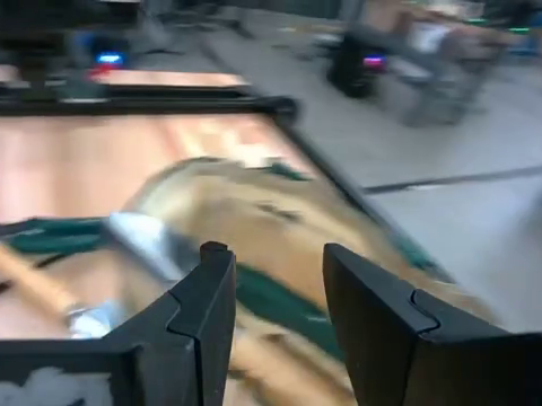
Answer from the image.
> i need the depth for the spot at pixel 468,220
The distance from the camera to the spot at pixel 468,220 is 221 centimetres.
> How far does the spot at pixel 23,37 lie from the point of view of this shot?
In camera coordinates, the spot at pixel 23,37 has a depth of 44 centimetres.
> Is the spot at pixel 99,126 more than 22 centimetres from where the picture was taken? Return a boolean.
true
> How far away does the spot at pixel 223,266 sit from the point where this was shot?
Looking through the camera, the spot at pixel 223,266 is about 9 centimetres away.
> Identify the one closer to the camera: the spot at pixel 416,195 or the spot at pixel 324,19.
Between the spot at pixel 416,195 and the spot at pixel 324,19, the one that comes first in depth is the spot at pixel 416,195.
